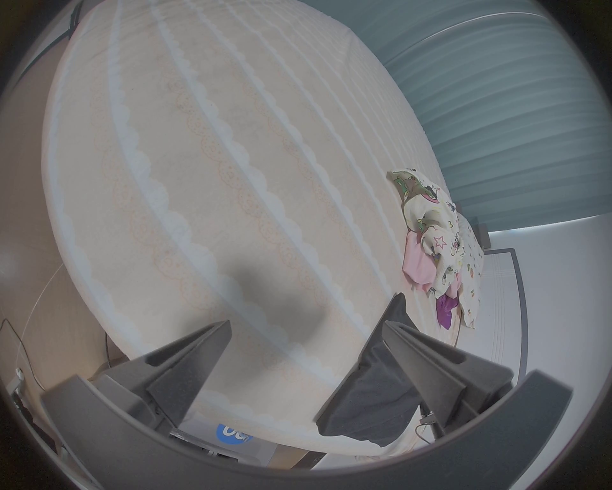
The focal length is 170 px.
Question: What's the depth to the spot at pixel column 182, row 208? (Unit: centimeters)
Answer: roughly 10.1 cm

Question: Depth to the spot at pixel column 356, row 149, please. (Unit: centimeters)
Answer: roughly 23.8 cm

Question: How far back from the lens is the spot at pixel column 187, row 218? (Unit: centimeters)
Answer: roughly 10.2 cm

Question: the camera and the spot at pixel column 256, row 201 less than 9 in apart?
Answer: yes

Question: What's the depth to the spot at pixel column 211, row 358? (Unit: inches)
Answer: roughly 2.7 in

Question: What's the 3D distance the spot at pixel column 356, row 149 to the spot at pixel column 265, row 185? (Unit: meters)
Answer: roughly 0.182 m

